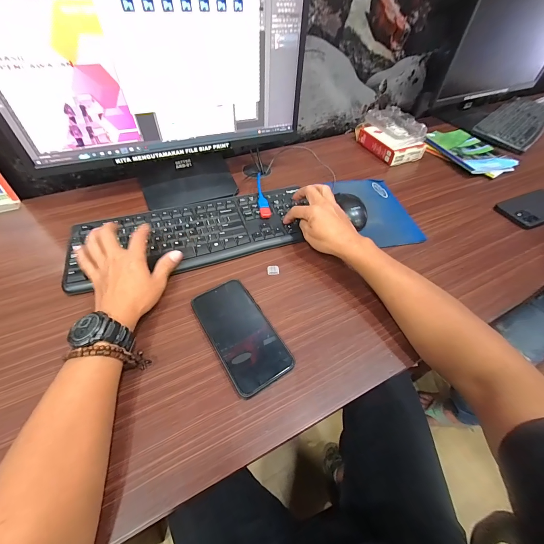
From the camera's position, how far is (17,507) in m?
0.196

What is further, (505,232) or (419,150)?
(419,150)

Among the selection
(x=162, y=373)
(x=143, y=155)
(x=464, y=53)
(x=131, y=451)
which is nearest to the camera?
(x=131, y=451)

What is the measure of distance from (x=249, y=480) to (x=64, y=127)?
2.385ft

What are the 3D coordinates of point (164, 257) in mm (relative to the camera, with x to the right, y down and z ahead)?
(-161, -21, 400)

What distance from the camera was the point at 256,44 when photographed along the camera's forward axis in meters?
0.448

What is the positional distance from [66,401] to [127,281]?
148 millimetres

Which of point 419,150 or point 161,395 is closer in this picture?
point 161,395

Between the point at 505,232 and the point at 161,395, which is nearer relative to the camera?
the point at 161,395

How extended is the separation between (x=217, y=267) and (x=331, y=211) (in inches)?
8.08

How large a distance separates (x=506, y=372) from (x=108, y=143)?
0.654 meters

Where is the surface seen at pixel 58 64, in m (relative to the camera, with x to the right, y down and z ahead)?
(-0.300, -0.292, 0.375)

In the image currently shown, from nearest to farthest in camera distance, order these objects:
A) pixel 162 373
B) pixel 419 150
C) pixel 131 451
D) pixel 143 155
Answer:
1. pixel 131 451
2. pixel 162 373
3. pixel 143 155
4. pixel 419 150

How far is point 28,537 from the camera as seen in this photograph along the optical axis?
18.9 cm

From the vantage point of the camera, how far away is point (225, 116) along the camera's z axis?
0.509 metres

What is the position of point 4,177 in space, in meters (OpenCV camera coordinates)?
(-0.507, -0.180, 0.506)

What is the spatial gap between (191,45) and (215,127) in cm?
12.5

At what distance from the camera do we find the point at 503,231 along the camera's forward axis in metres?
0.528

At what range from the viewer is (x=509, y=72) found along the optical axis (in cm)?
94.2

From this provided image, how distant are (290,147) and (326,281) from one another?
0.361 m

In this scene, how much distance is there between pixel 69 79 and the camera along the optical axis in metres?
0.390

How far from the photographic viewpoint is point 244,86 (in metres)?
0.487

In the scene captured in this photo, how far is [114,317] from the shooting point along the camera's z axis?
12.50 inches
